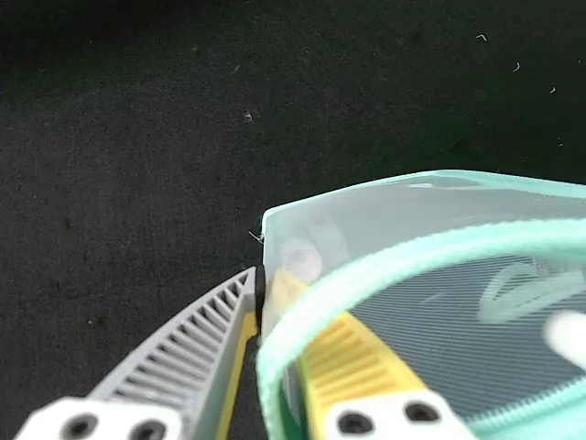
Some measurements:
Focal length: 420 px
Depth estimate for the point at (x=160, y=31), please. Measure in meters.
Answer: ~0.286 metres
How much distance separates the camera from the point at (x=317, y=29), in meters?
Answer: ~0.277 metres
What's the camera's distance to the point at (x=250, y=115), in meters?
Answer: ~0.270 metres
Tell me the distance from the viewpoint to the point at (x=20, y=309). Measure in meters.
Answer: ~0.258 metres
